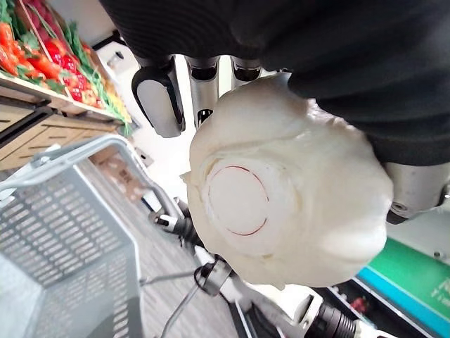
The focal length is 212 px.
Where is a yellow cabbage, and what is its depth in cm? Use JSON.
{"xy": [281, 204], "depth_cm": 8.3}
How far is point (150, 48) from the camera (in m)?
0.080
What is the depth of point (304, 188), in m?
0.080
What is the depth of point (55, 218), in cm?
37.0
